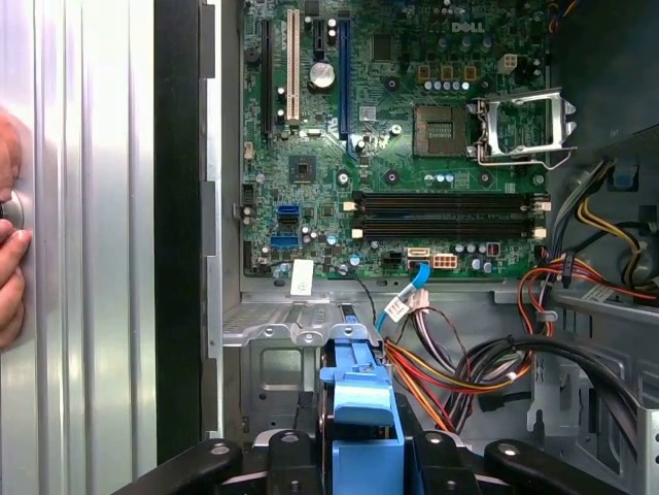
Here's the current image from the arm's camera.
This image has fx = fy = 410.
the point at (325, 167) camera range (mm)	325
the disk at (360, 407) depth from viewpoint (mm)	120
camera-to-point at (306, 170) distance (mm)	324
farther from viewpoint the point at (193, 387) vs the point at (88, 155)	point at (88, 155)
